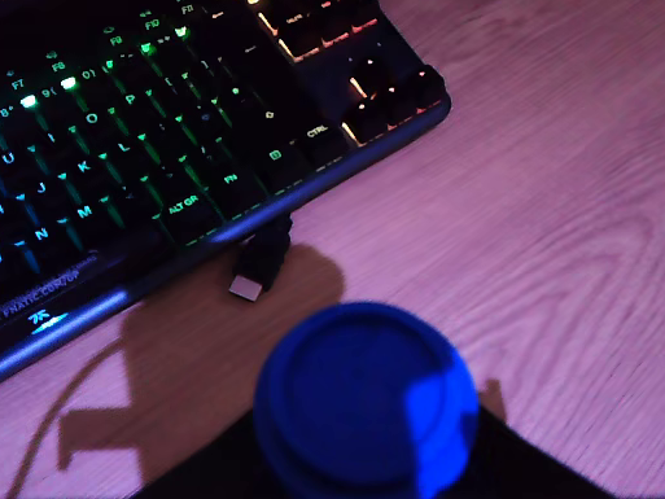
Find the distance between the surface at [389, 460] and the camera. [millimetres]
70 mm
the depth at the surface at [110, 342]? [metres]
0.26 m
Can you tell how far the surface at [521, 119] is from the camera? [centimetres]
33 cm
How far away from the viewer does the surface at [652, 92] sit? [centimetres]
34 cm
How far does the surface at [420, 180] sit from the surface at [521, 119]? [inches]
3 in
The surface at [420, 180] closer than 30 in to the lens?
yes
